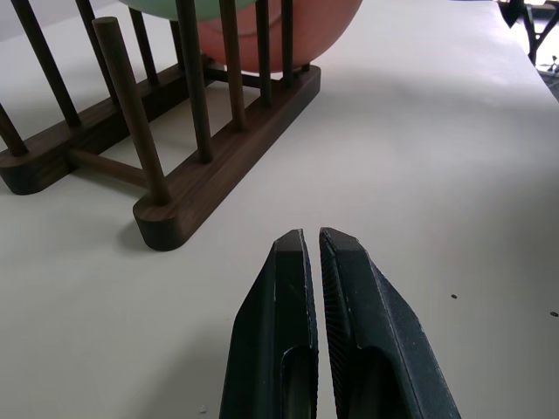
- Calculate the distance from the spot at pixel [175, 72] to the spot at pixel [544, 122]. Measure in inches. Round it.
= 12
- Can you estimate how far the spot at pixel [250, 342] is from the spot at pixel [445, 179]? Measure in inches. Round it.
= 7
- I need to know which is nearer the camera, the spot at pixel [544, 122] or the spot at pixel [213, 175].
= spot at pixel [213, 175]
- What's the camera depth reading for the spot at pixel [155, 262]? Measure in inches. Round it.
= 6
